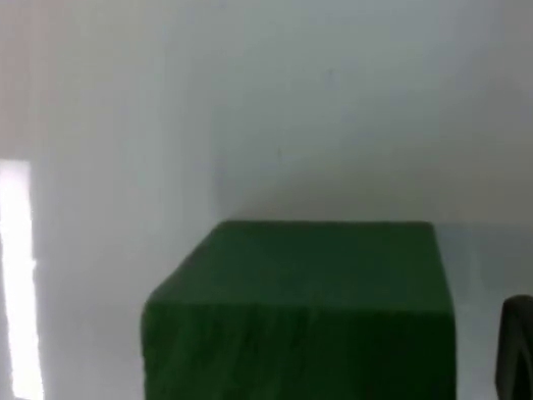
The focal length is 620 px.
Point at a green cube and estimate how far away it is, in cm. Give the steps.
Position in the image: (300, 313)
Edge pixels: (143, 310), (452, 310)
Size in pixels = 452 − 143 = 309 px
Physical size ≈ 4.8 cm
Depth = focal length × physical size / size in pixels = 620 × 4.8 / 309 = 9.6 cm
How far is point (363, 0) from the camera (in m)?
0.134
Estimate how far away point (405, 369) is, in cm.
9.4
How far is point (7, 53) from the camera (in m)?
0.149
